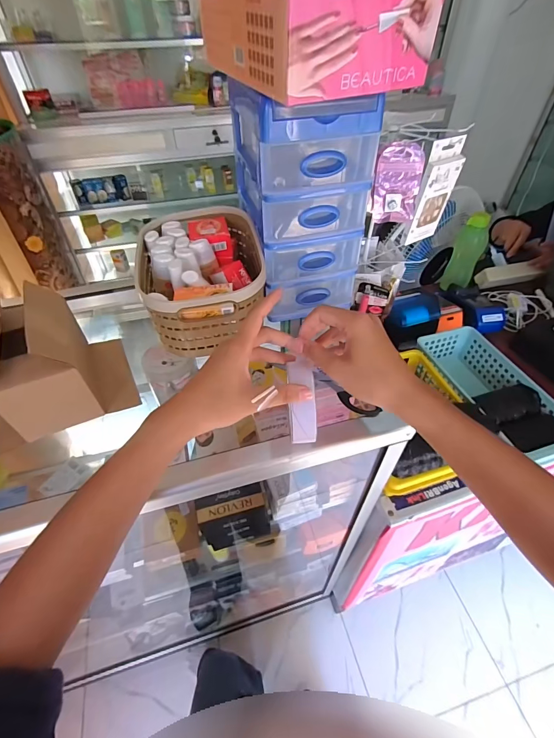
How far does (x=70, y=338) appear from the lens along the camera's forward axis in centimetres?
36.7

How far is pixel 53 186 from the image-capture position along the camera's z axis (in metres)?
1.600

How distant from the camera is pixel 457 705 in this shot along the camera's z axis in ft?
3.346

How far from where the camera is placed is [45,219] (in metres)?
1.321

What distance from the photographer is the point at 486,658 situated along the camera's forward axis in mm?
1061

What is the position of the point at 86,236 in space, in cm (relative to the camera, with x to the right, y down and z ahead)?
(-94.7, -66.5, 173.7)

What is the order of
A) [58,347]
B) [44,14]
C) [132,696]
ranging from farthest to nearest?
1. [44,14]
2. [132,696]
3. [58,347]

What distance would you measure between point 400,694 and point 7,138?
2.059 metres

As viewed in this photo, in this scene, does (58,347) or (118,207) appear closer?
(58,347)

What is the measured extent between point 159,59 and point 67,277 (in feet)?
3.291

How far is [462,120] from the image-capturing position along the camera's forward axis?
188.5 centimetres

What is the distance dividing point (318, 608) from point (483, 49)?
2543 millimetres

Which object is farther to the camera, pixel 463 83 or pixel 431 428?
pixel 463 83

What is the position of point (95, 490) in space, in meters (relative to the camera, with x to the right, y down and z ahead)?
(-0.138, 0.091, 0.270)

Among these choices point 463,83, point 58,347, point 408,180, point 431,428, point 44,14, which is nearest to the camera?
point 431,428

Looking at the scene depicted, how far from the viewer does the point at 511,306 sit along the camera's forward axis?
0.864m

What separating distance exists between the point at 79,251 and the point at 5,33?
2.722 ft

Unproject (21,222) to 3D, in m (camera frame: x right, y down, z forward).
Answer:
(-0.898, -0.519, 1.226)

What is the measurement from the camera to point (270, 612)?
1.058m

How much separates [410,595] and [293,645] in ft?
1.323

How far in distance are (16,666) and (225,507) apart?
0.848 ft

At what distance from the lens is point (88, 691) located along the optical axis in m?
1.045
